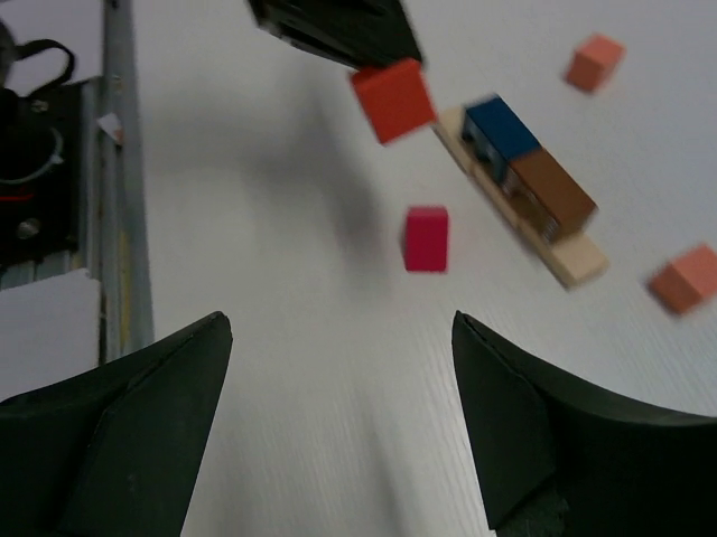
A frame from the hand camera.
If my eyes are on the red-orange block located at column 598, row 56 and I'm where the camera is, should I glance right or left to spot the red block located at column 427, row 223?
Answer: left
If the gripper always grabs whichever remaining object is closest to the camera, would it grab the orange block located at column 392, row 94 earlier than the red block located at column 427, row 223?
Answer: yes
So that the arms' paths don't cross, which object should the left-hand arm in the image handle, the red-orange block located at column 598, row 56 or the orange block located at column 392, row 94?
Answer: the orange block
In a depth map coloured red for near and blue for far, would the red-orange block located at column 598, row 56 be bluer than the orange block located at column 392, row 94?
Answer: yes
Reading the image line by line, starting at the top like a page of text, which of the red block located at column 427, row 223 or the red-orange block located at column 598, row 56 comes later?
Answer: the red block
